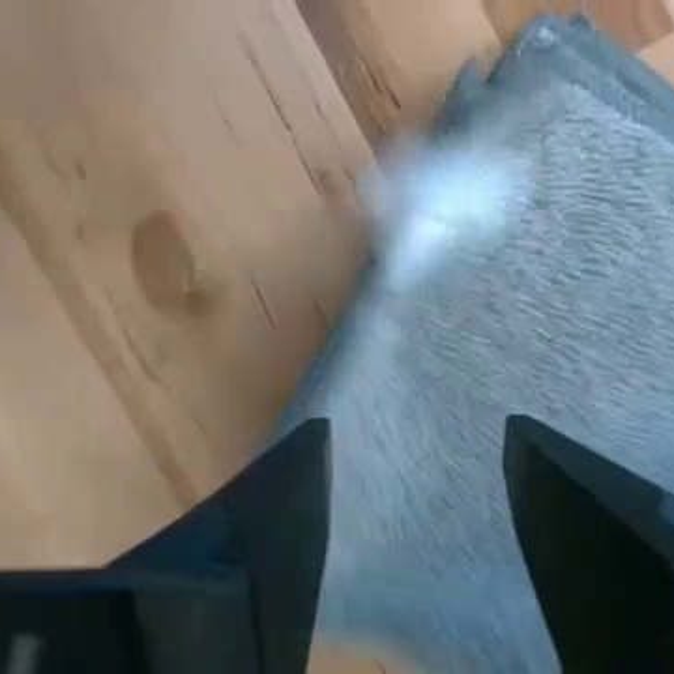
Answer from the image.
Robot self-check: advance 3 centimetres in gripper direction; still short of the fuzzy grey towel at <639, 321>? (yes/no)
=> Yes.
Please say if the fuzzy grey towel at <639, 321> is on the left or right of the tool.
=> right
